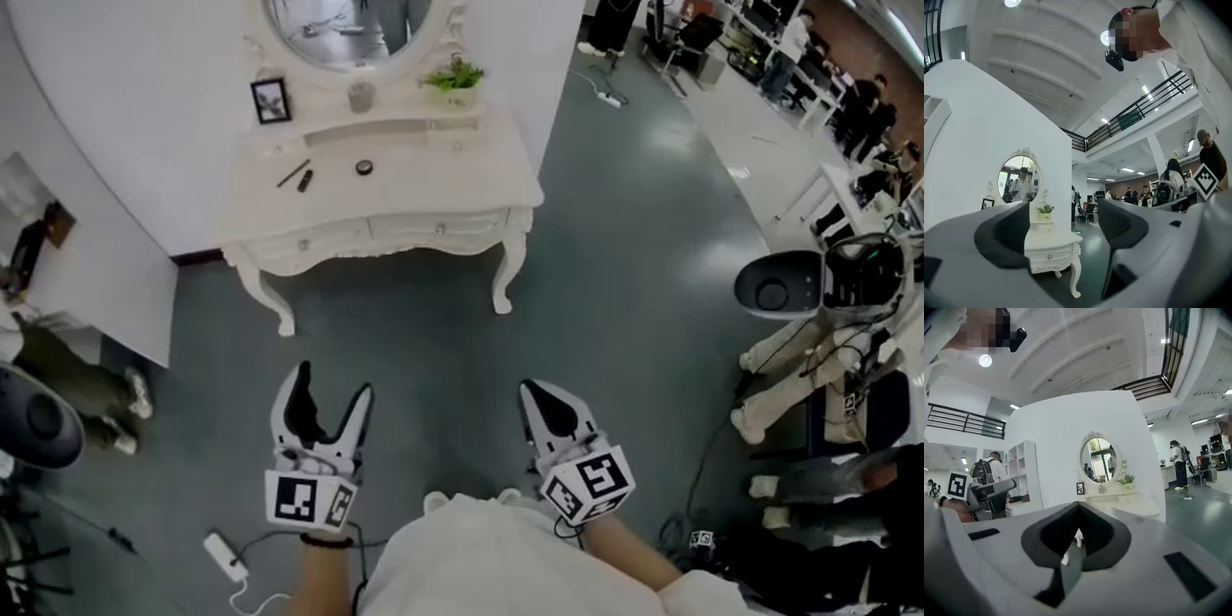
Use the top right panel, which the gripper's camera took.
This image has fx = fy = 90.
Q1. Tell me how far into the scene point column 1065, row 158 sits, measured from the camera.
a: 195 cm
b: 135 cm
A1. b

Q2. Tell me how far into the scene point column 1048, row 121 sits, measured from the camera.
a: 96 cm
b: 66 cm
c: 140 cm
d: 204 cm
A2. c

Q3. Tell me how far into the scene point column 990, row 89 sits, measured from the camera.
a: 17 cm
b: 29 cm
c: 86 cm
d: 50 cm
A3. c

